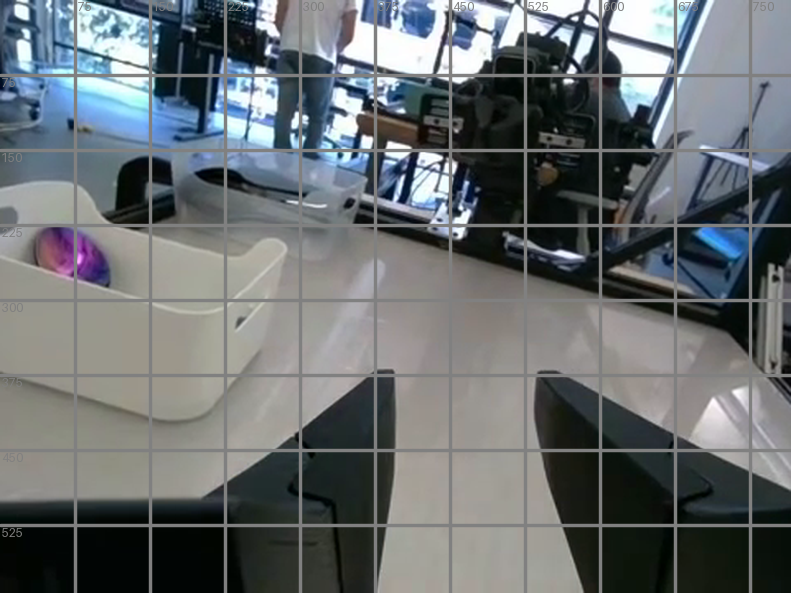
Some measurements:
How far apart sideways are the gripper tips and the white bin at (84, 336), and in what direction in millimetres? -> 192 mm left.
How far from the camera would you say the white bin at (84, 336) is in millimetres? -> 290 mm.
